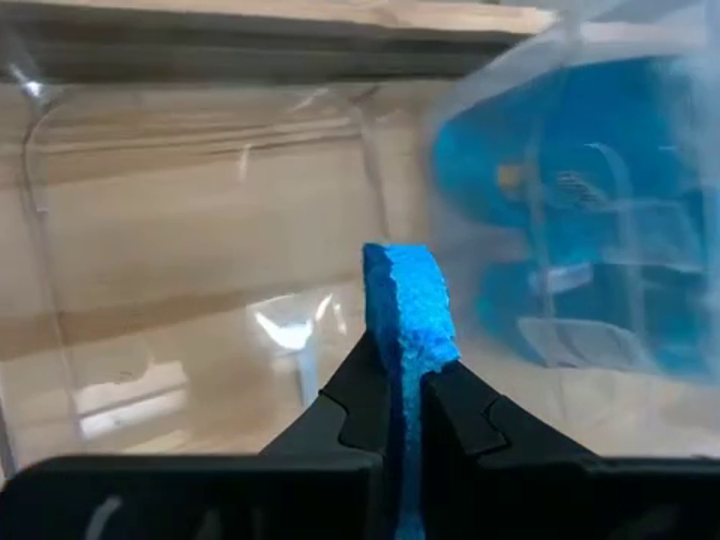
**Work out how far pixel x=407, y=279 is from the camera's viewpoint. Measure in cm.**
About 9.2 cm

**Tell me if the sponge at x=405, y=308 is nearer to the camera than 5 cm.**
No

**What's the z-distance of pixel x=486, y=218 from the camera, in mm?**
About 233 mm

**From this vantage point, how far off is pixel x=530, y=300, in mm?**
About 225 mm

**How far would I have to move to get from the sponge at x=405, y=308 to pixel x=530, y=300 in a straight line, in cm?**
About 15.5 cm

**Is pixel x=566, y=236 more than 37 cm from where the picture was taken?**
No

